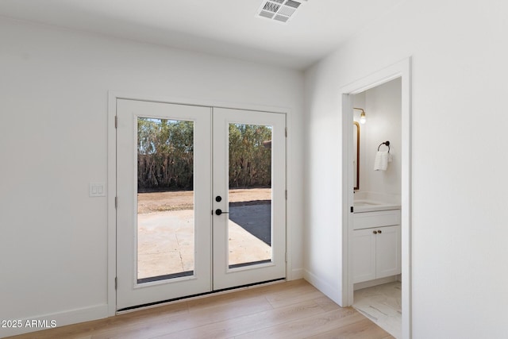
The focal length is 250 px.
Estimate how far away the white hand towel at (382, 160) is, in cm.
323.2
